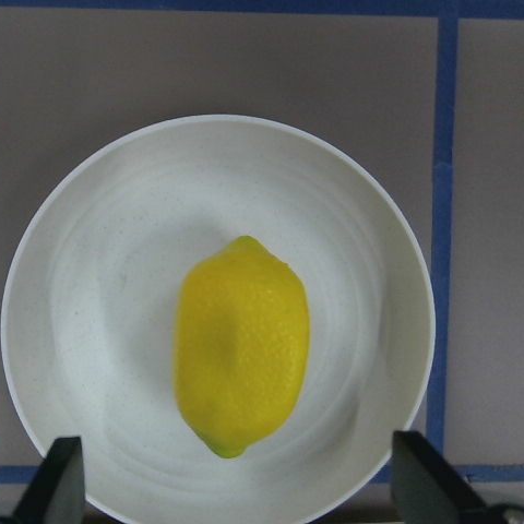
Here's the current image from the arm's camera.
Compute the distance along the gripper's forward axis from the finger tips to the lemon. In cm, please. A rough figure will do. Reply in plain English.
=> It's 4 centimetres.
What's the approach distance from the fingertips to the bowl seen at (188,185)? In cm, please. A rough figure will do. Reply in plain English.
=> About 9 centimetres.
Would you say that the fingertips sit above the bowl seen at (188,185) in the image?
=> No.
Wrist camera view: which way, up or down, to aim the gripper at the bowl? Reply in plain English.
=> Up, in the image.
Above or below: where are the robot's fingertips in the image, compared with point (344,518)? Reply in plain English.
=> The robot's fingertips appear above point (344,518) in the image.
